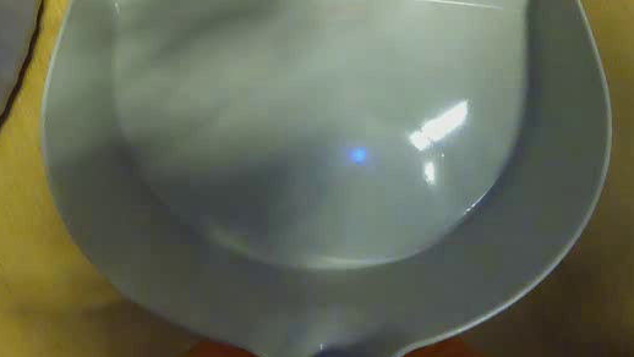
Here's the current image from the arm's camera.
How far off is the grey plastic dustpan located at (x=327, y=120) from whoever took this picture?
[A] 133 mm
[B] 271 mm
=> A
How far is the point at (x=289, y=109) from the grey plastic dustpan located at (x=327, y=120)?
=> 14 mm
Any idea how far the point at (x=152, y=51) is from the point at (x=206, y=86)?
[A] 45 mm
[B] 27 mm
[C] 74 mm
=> B
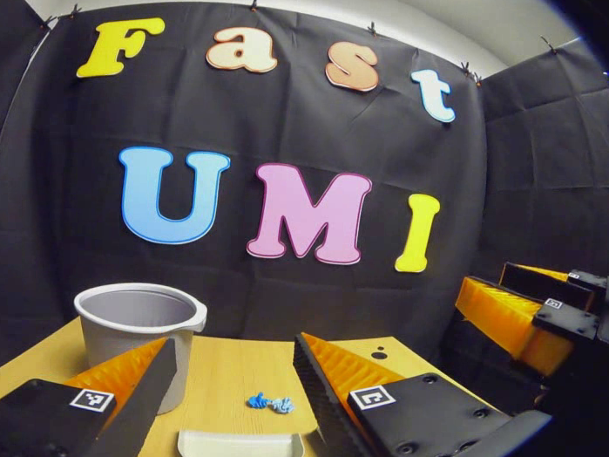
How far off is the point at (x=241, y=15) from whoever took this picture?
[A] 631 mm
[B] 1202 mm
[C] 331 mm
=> A
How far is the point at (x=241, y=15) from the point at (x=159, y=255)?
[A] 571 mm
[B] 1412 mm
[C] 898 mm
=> C
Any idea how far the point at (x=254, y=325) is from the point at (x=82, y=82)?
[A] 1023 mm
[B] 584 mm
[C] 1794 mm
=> A
